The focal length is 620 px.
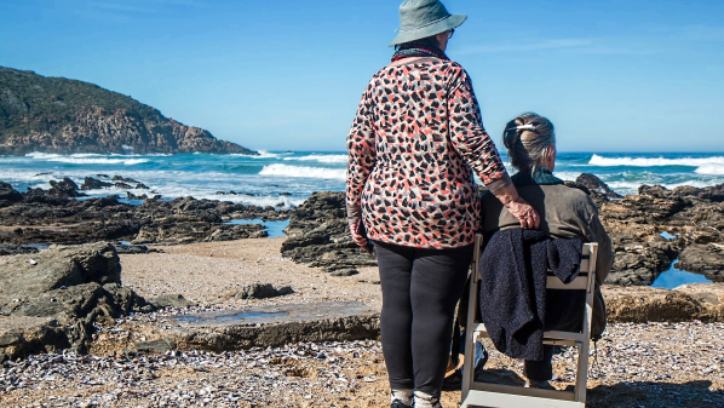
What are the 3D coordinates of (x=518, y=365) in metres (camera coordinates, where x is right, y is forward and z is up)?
(1.03, 4.09, -1.06)

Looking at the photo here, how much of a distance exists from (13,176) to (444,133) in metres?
39.7

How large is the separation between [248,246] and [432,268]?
10.5m

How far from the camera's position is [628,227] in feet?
43.8

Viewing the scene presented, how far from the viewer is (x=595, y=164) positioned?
51074 millimetres

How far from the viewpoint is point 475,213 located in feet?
8.80

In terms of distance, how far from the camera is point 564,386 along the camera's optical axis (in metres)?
3.60

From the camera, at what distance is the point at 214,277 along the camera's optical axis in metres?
8.87

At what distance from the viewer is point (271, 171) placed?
148ft

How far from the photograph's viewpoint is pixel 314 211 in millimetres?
15590

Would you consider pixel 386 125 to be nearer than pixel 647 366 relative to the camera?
Yes

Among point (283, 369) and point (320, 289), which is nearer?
point (283, 369)

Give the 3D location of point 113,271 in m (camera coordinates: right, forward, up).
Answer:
(-2.53, 6.33, -0.69)

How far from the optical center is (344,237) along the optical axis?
11091 mm

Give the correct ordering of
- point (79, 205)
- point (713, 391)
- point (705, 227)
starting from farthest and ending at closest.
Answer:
1. point (79, 205)
2. point (705, 227)
3. point (713, 391)

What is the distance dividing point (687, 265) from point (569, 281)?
8.63 meters

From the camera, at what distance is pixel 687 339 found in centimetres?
489

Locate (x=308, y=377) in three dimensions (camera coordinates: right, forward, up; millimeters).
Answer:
(-320, 3694, -1030)

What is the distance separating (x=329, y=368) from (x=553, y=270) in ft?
5.93

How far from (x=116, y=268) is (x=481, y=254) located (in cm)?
481

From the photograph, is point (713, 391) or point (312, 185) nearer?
point (713, 391)

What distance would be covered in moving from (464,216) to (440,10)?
0.94m

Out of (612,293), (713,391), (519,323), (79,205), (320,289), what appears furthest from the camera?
(79,205)
